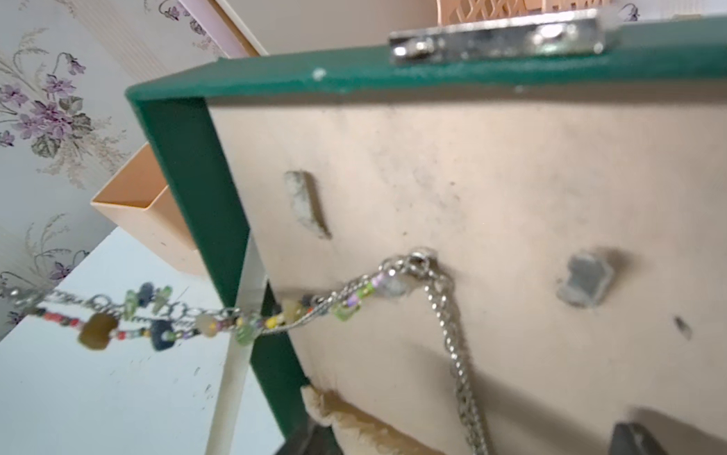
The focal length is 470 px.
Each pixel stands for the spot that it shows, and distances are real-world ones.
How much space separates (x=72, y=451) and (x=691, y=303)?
0.431m

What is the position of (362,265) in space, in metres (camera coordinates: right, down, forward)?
(0.001, 0.009, 0.136)

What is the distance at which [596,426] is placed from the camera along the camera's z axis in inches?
4.20

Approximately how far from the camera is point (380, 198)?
0.117m

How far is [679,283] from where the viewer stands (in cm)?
7.5

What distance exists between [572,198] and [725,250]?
0.026 m

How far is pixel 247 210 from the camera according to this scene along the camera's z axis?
0.161 m

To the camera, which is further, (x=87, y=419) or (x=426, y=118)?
(x=87, y=419)

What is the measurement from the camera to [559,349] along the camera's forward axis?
10.3 centimetres

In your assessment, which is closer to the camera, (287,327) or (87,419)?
(287,327)

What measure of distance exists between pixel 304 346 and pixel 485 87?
12.4 cm

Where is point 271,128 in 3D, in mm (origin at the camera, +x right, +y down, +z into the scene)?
(-23, -26, 132)

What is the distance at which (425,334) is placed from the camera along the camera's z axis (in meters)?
0.132

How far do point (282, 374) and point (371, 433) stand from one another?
0.125 ft

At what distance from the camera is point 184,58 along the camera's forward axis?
0.655m

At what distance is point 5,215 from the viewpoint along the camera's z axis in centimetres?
57.7

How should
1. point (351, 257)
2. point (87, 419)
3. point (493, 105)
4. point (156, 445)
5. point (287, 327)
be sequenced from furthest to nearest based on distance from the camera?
point (87, 419) > point (156, 445) > point (287, 327) > point (351, 257) > point (493, 105)

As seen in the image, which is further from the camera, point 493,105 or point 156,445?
point 156,445

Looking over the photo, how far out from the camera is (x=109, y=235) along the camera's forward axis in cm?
64.5

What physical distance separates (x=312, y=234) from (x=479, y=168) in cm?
6.5

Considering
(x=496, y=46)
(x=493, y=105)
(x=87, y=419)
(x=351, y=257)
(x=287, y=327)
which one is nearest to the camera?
(x=496, y=46)

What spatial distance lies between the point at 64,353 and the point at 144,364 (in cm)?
10.7

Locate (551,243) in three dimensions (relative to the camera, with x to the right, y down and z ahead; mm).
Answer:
(38, 3, 90)
